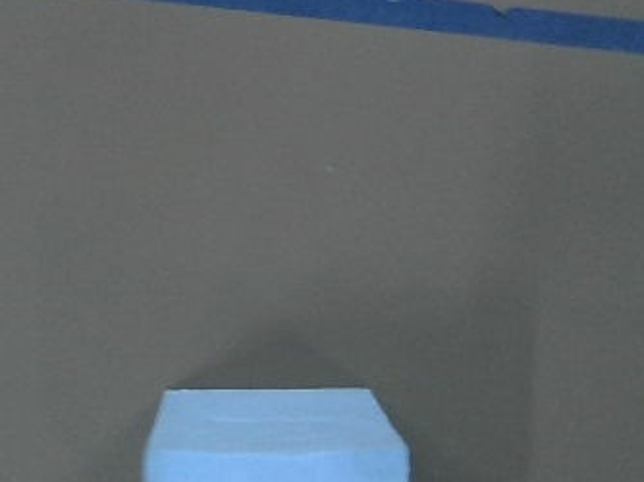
For this image, determine the depth of the spot at pixel x=20, y=349.
(A) 6.8 inches
(B) 2.9 inches
(C) 4.4 inches
(D) 10.4 inches
Answer:
D
distance camera the spot at pixel x=41, y=29
(A) 6.0 inches
(B) 10.3 inches
Answer:
B
Please determine how far apart the spot at pixel x=419, y=386 and the spot at pixel x=41, y=29 are.
(A) 26.2 inches
(B) 6.2 inches
(C) 12.7 inches
Answer:
B
What's the distance from my viewpoint to the spot at pixel x=99, y=80?
(A) 10.4 inches
(B) 17.6 inches
Answer:
A
